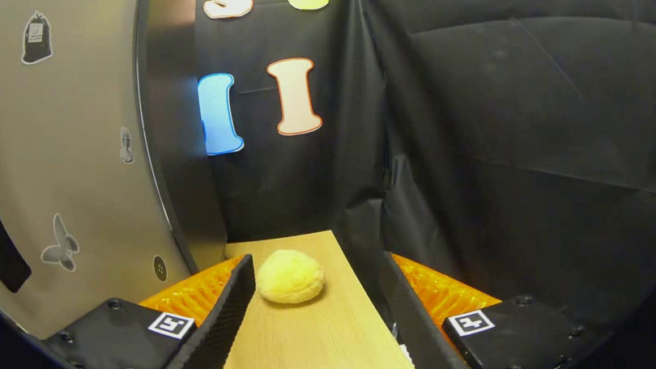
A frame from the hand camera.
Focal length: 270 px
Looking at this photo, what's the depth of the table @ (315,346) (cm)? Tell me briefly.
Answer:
Depth: 36.4 cm.
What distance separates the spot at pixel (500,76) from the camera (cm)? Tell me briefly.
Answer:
About 54.9 cm.
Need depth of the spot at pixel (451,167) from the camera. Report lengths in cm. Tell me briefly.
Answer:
Approximately 82.8 cm.
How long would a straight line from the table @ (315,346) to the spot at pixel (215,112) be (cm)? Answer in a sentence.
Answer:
It's about 70.8 cm.
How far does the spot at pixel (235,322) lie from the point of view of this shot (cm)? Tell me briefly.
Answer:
10.5 cm.
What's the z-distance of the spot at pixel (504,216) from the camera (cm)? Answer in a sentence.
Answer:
The spot at pixel (504,216) sits about 67.3 cm away.
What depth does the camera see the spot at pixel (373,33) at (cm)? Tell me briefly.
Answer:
Approximately 76.4 cm.
